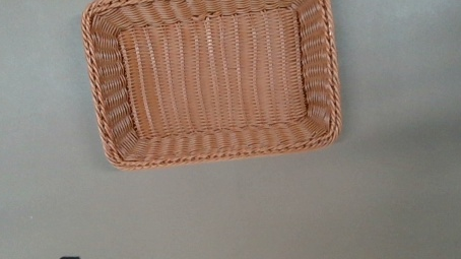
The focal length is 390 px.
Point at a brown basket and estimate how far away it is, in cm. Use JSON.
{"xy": [206, 72], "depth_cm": 60.7}
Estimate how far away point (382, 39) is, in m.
0.601
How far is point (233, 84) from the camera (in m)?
0.610
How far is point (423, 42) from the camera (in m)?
0.601
